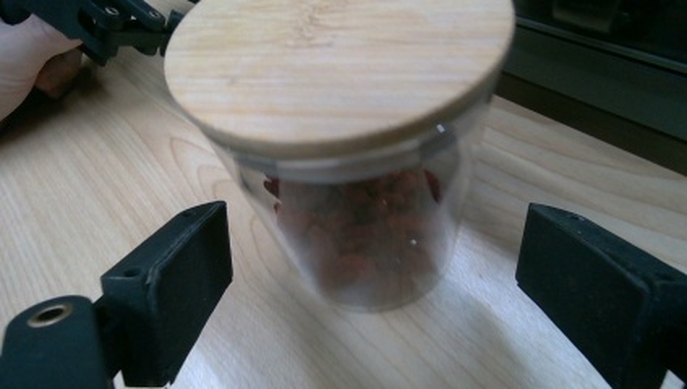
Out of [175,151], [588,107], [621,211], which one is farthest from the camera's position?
[175,151]

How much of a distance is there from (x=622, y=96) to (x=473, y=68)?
0.331ft

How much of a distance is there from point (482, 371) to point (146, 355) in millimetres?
91

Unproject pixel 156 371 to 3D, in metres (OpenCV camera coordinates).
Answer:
(-0.034, 0.032, 0.064)

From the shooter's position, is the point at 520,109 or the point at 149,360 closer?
the point at 149,360

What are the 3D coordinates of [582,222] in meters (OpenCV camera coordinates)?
(0.054, 0.006, 0.079)

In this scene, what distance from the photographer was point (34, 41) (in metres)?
0.172

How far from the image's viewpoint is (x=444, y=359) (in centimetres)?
10.9

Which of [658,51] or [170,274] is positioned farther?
[658,51]

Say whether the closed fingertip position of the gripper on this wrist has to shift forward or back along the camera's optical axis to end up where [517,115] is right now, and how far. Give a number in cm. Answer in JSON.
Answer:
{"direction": "forward", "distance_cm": 4.8}

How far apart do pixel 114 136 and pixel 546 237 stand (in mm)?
213

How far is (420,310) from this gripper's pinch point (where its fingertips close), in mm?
37

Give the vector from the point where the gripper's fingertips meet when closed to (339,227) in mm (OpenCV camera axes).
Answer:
(-10, 1, -31)

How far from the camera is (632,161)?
13.8cm

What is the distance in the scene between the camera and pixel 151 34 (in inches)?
6.63

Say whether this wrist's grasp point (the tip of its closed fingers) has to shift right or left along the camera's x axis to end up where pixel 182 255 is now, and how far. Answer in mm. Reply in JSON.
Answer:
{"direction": "left", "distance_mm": 41}

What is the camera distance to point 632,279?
0.061m

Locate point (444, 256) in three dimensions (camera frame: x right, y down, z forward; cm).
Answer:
(3.3, 2.0, 11.4)

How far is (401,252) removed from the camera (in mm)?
92

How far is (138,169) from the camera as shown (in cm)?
17.8

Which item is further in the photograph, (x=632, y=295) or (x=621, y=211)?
(x=621, y=211)

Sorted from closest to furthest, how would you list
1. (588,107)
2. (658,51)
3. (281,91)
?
(281,91)
(658,51)
(588,107)

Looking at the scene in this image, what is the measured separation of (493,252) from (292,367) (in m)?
0.080

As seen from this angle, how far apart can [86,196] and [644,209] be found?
0.240 meters

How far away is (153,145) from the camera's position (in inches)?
7.34

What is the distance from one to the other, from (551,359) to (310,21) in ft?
0.374

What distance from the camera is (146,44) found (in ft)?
0.561
